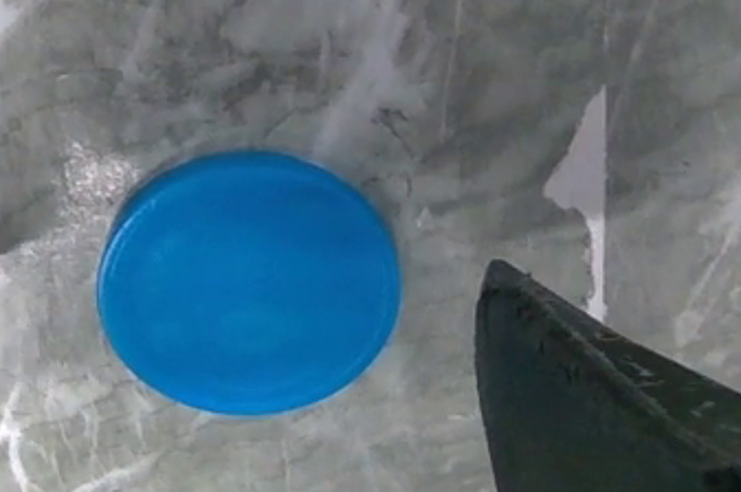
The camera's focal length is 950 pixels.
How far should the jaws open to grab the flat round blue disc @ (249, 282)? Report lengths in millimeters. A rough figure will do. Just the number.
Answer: 50
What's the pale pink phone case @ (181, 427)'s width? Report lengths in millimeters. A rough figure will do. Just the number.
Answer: not in this picture
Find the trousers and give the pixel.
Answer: no trousers in this image
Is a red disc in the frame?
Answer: nope
